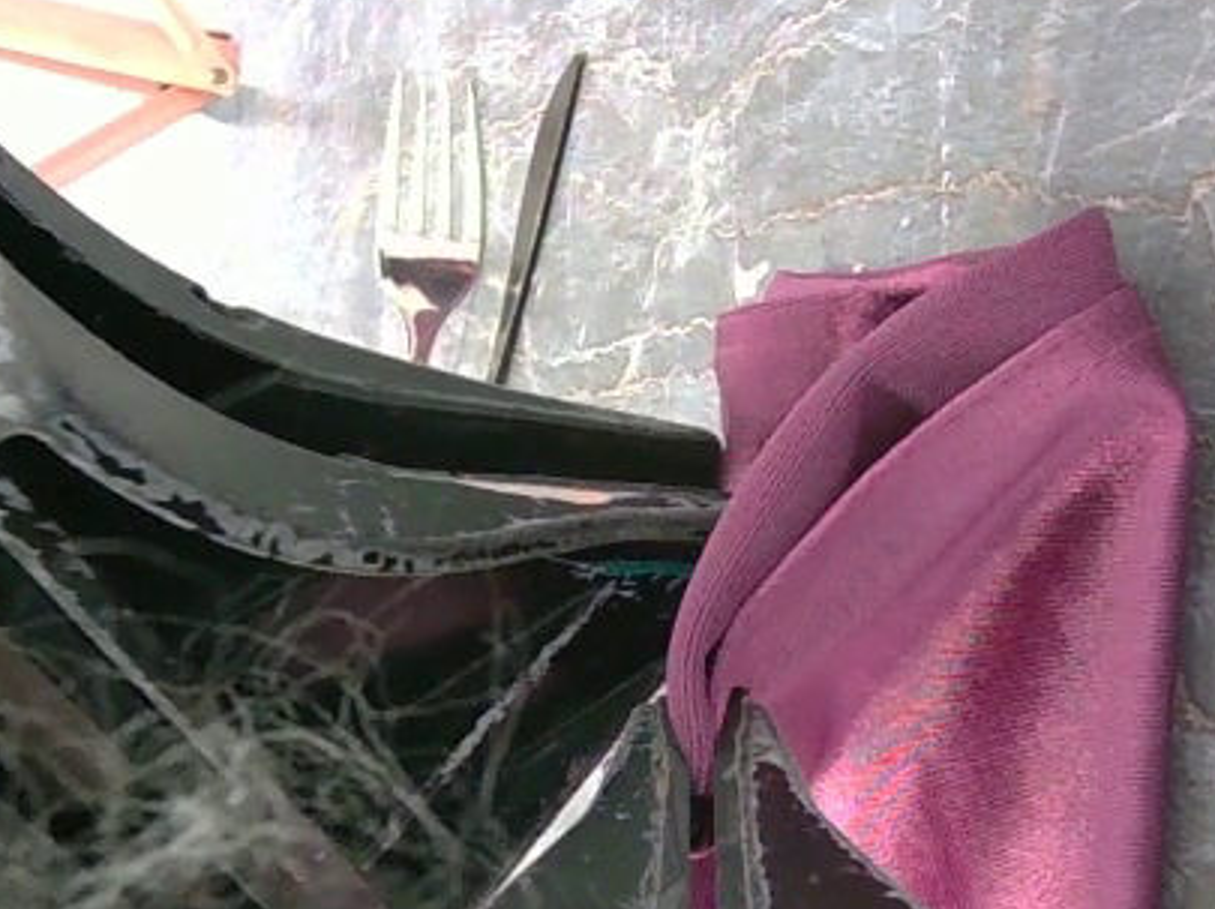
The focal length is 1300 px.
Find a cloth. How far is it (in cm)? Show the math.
Location: (946, 556)
Endpoints: (701, 562), (1176, 599)
Apparent size = sqrt((1176 - 701)^2 + (599 - 562)^2) = 476 px
Actual size ≈ 5.8 cm
Distance from the camera = focal length * actual size / apparent size = 1300 * 5.8 / 476 = 15.8 cm
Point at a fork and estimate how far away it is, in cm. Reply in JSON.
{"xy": [433, 172], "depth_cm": 36.5}
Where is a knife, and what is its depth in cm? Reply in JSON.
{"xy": [565, 91], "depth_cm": 29.6}
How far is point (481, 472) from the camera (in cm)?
17.5
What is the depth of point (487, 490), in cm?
15.1
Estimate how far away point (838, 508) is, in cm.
16.0
